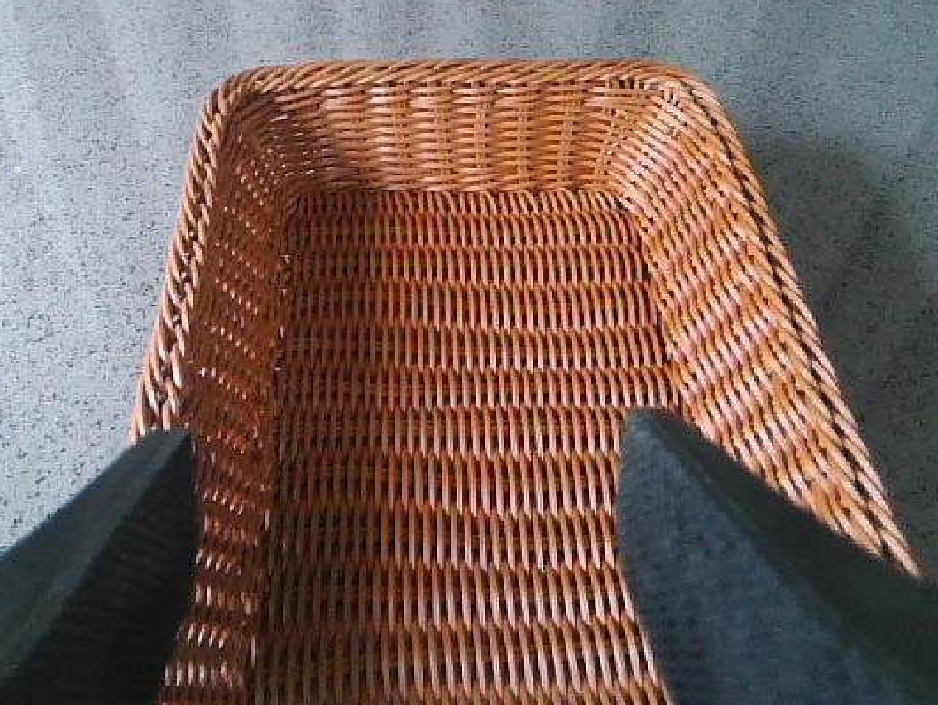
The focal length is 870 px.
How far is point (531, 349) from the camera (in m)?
0.381
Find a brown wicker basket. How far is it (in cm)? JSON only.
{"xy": [441, 264], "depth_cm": 41.2}
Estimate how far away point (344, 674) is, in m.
0.294
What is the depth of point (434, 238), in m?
0.423
